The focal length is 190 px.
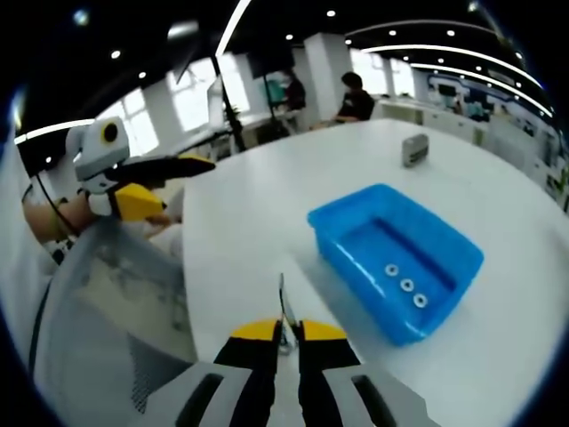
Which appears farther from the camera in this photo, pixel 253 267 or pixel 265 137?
pixel 265 137

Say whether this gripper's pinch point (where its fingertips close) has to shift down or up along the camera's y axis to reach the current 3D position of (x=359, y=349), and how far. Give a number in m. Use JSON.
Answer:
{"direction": "down", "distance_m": 0.046}

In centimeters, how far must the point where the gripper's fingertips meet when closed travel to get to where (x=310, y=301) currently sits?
6.2

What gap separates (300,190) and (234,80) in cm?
395.7

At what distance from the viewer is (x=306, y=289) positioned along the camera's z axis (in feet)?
0.638

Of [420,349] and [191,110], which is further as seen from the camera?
[191,110]

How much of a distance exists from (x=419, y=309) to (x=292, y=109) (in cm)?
240.5

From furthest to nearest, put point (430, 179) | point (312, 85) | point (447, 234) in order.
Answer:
point (312, 85), point (430, 179), point (447, 234)

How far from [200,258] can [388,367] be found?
27.8 centimetres

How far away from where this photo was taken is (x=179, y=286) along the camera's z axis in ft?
0.780

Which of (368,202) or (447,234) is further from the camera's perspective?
(368,202)

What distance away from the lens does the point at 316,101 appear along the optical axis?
3318 mm

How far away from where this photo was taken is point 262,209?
1.097ft

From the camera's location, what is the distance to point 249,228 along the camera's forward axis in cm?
29.8

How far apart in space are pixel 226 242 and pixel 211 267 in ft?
0.165

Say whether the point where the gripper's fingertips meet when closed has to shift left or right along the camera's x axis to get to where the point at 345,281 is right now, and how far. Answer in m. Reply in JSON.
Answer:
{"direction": "right", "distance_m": 0.057}

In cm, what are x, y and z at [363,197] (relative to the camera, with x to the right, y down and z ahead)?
(9.7, -3.7, 22.5)

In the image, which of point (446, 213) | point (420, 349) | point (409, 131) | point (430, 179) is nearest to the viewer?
point (420, 349)

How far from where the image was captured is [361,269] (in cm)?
13.8

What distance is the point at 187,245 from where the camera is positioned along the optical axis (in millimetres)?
299

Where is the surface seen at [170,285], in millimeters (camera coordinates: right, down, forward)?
(-168, 83, 224)

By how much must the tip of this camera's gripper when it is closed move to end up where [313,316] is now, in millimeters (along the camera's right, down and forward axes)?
(21, 25, 43)

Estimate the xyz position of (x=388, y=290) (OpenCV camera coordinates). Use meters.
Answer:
(0.104, 0.065, 0.167)

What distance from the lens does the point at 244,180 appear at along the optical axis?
463mm

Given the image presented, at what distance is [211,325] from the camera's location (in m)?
0.176

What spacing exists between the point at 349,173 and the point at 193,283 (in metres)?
0.361

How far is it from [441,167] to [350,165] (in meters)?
0.255
